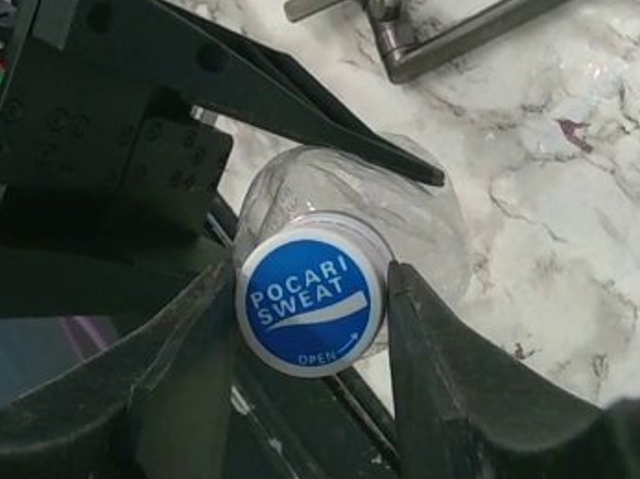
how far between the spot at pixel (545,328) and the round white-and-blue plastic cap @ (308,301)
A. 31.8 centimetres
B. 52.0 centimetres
A

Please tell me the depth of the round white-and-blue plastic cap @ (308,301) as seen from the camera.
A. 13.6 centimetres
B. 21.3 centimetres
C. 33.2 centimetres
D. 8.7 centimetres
A

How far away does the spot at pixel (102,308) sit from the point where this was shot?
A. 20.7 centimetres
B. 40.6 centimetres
A

